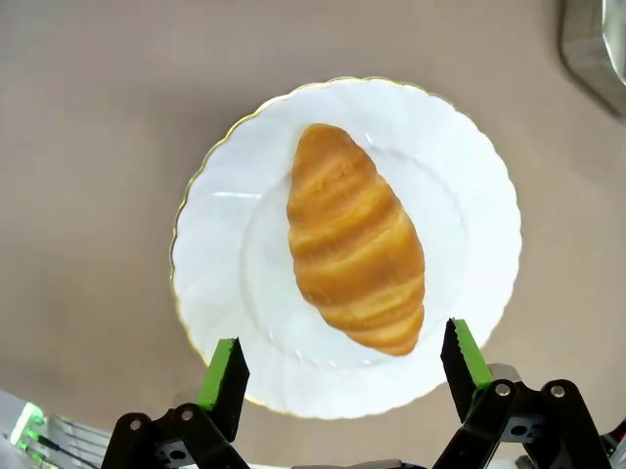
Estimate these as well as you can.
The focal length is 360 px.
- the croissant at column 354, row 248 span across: 66 millimetres
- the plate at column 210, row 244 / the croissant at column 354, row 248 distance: 79 millimetres
